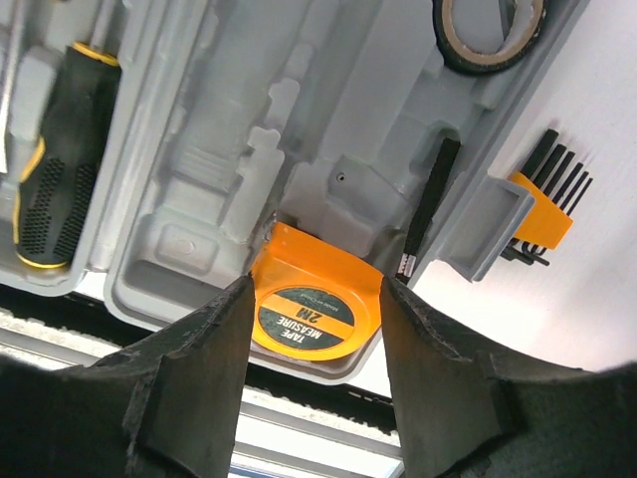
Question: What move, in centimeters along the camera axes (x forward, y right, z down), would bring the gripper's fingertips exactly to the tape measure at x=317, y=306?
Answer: (0.9, 0.0, 1.1)

